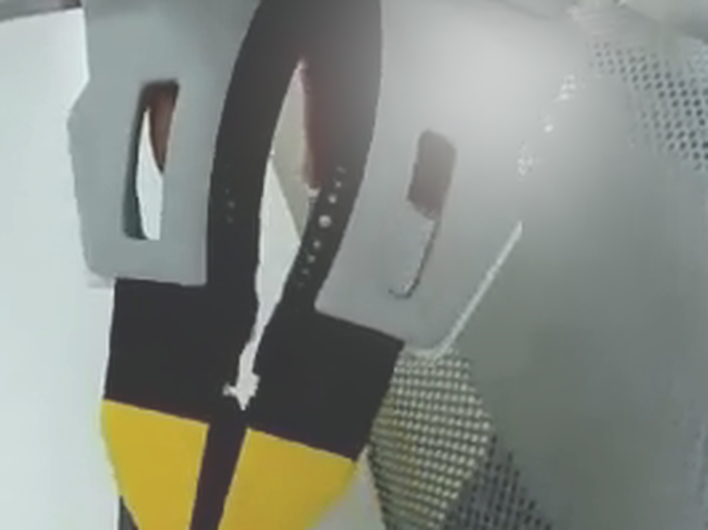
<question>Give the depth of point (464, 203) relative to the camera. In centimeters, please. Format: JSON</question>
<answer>{"answer_cm": 8.8}</answer>
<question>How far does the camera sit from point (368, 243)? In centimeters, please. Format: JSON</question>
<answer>{"answer_cm": 8.7}</answer>
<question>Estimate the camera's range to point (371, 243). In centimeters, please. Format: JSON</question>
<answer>{"answer_cm": 8.7}</answer>
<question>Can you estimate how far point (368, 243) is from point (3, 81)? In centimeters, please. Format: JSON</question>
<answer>{"answer_cm": 63.5}</answer>
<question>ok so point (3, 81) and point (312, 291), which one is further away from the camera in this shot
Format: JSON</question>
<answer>{"answer": "point (3, 81)"}</answer>
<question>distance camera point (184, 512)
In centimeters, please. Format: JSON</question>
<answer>{"answer_cm": 9.1}</answer>
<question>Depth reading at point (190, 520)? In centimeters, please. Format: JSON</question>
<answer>{"answer_cm": 9.2}</answer>
